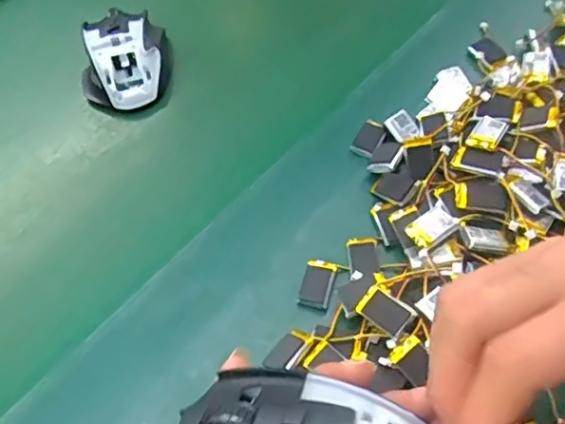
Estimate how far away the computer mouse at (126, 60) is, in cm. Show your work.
Opposite edges: (115, 7), (116, 112)
Physical size ~ 9.1 cm
Size in pixels = sqrt((116 - 115)**2 + (112 - 7)**2) = 105 px
Focal length ~ 580 px
Depth = focal length * physical size / size in pixels = 580 * 9.1 / 105 = 50.3 cm
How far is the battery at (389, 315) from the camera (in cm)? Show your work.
Opposite edges: (365, 293), (410, 326)
Physical size ~ 3.3 cm
Size in pixels = sqrt((410 - 365)**2 + (326 - 293)**2) = 56 px
Depth = focal length * physical size / size in pixels = 580 * 3.3 / 56 = 34.2 cm
